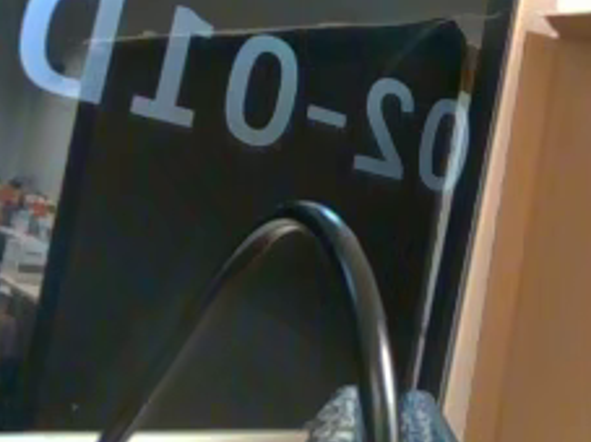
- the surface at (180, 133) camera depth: 63 centimeters
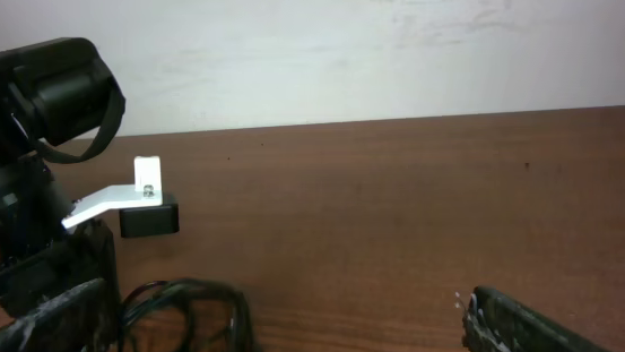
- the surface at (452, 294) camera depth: 30 centimeters
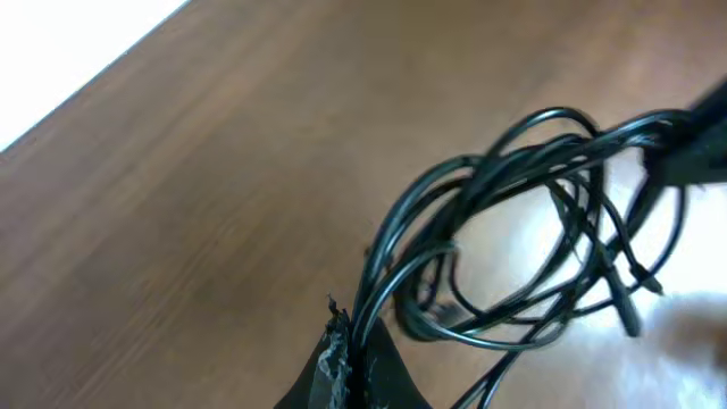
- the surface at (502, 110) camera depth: 43 centimeters
